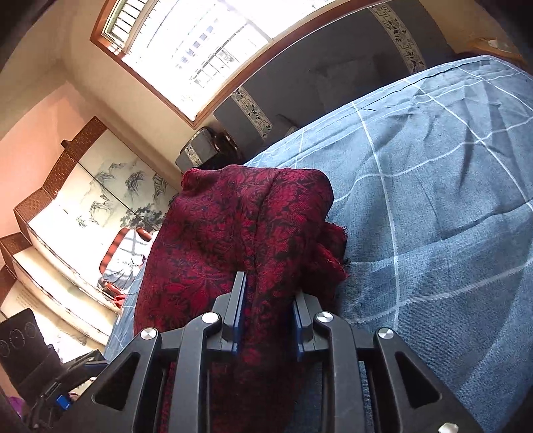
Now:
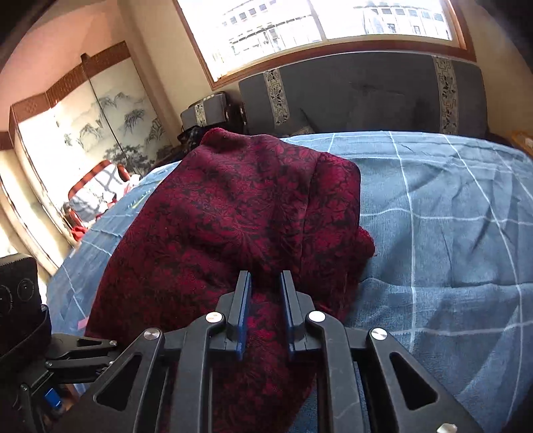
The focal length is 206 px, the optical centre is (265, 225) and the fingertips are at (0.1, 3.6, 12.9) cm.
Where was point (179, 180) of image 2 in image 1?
[164, 238]
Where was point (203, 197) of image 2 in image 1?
[181, 252]
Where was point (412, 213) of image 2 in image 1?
[382, 174]
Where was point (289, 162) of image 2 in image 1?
[244, 192]
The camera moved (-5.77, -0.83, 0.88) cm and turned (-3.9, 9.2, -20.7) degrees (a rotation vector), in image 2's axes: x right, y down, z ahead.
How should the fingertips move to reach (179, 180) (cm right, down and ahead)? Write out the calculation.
Match in image 1: (164, 238)
Lens distortion: too large to triangulate
Depth ~ 17.8 cm
Right of the camera ~ -8.1 cm
Down from the camera ~ -4.3 cm
From the fingertips = (right, down, depth) - fingertips = (-8.1, -4.3, 17.8) - (0.1, 3.6, 12.9) = (-8.2, -7.9, 4.9) cm
Between the fingers? no
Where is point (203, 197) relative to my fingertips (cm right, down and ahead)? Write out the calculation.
Match in image 1: (181, 252)
Lens distortion: small
With the camera's turn undone = (181, 252) rotated by (3.9, -9.2, 20.7) degrees = (138, 200)
Parallax in x = 138 - 203 = -65 px
Pixels from centre = 138 - 265 = -127 px
Depth = (focal length * move right - pixels from centre * move ahead) / parallax = (206 * (-5.77) - (-127) * 0.88) / (-65) = (-1188.62 - (-111.76)) / (-65) = -1076.86 / (-65) = 16.6 cm
Right of the camera ~ -5.2 cm
Down from the camera ~ -2.4 cm
From the fingertips = (right, down, depth) - fingertips = (-5.2, -2.4, 16.6) - (0.1, 3.6, 12.9) = (-5.3, -6.0, 3.7) cm
Between the fingers? no
